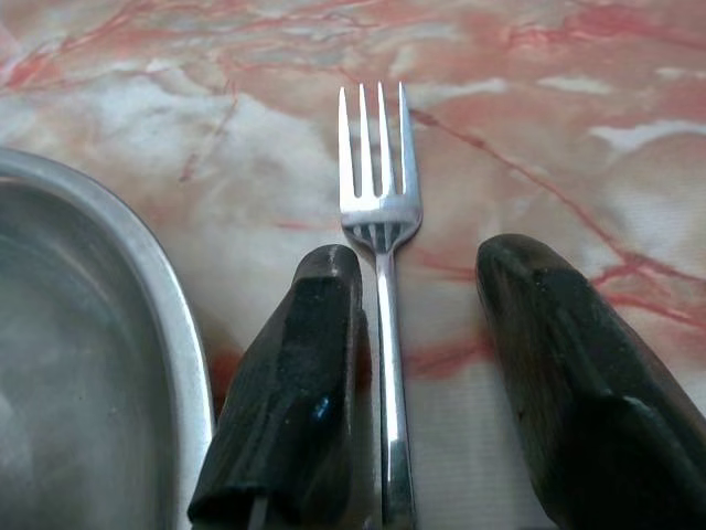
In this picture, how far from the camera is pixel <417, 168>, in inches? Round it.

6 in

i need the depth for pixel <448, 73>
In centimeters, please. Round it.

17 cm

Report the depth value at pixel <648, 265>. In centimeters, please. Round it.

11 cm

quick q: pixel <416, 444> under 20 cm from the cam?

Yes

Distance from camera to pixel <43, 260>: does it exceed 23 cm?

No

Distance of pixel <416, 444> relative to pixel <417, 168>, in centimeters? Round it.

8 cm

